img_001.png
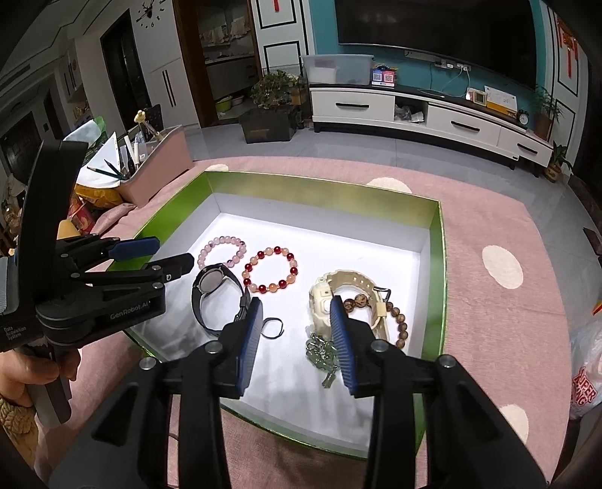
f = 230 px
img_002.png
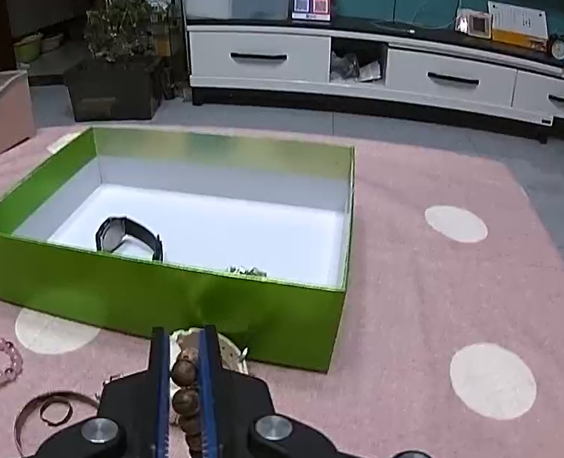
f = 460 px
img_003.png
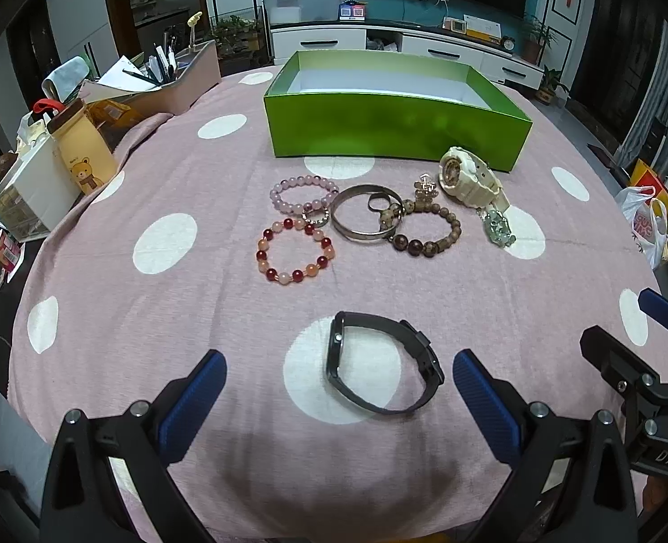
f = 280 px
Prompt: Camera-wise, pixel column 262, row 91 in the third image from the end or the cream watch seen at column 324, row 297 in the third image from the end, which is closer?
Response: The cream watch seen at column 324, row 297 in the third image from the end.

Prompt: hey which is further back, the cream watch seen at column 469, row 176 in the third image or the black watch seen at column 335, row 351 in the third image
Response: The cream watch.

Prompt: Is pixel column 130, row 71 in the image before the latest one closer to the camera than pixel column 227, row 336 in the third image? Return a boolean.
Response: False

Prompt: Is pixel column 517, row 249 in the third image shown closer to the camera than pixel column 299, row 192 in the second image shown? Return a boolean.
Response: True

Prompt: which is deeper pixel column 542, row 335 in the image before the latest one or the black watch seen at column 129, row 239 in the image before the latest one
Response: The black watch seen at column 129, row 239 in the image before the latest one.

